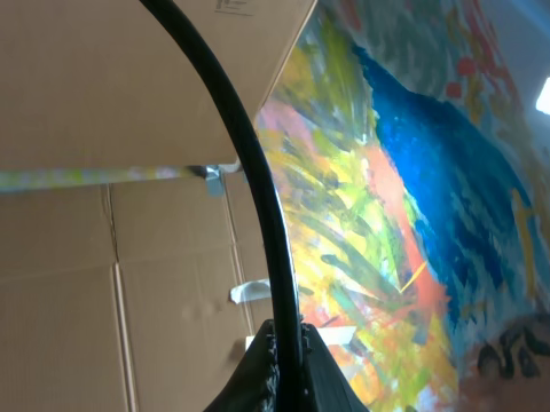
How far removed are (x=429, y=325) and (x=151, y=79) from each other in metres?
1.020

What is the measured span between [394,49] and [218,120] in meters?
0.961

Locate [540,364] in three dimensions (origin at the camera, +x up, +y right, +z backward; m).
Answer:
(-0.532, 0.890, -1.191)

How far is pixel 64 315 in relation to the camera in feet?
2.857

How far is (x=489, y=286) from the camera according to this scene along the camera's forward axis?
123.0 centimetres

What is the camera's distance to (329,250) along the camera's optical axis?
1101mm

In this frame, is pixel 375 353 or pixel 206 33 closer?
pixel 206 33

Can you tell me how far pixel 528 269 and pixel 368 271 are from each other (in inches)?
26.29

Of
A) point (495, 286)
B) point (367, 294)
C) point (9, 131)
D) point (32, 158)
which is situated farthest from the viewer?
point (495, 286)

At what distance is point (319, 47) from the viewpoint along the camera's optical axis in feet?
4.352

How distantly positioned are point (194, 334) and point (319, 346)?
930 millimetres

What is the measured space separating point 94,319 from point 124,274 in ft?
0.394

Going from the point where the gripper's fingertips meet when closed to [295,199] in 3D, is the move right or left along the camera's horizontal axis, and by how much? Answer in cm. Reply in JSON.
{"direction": "right", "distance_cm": 5.8}

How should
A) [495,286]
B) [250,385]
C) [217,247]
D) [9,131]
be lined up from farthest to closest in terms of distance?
[495,286]
[217,247]
[9,131]
[250,385]

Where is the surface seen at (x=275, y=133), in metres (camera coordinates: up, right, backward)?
(0.227, 0.004, -1.165)

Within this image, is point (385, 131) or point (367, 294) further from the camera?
point (385, 131)

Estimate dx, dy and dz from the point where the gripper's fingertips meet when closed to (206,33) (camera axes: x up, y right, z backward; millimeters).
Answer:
(295, -106, -473)

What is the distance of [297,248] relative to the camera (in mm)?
1072

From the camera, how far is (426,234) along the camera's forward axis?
1221 millimetres

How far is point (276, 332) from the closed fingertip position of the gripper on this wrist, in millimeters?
14

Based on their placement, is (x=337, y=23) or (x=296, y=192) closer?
(x=296, y=192)

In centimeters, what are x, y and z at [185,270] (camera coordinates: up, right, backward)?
(-16.7, -23.0, -97.4)

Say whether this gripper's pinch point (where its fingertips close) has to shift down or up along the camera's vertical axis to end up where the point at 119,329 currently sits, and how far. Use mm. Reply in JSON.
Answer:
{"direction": "down", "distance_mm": 257}

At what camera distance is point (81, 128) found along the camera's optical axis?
0.751 m

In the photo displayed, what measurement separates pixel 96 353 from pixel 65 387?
0.087 m

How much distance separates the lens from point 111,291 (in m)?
0.912

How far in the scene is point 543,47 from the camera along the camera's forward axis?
68.35 inches
